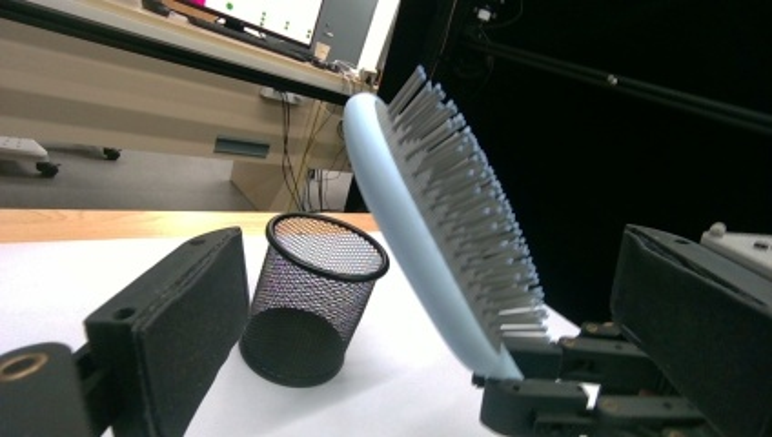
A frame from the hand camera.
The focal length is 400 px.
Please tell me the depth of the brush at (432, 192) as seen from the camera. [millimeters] Roughly 140 millimeters.
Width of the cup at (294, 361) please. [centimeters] Roughly 7.6 centimeters.
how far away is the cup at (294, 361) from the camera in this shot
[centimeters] Roughly 27.0 centimeters.
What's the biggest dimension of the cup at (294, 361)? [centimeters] Roughly 12.4 centimeters.
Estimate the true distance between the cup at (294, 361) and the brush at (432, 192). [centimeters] Roughly 18.7 centimeters.
